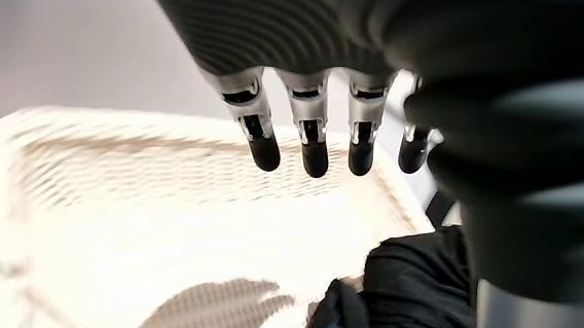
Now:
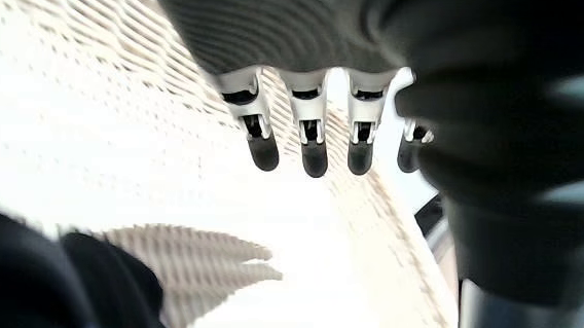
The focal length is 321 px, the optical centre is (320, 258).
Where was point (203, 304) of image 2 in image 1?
out of view
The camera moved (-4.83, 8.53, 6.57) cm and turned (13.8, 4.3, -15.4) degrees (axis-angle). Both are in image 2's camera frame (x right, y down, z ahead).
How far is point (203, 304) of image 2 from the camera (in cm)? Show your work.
Match in image 1: out of view, so can't triangulate
Depth ≈ 20.3 cm
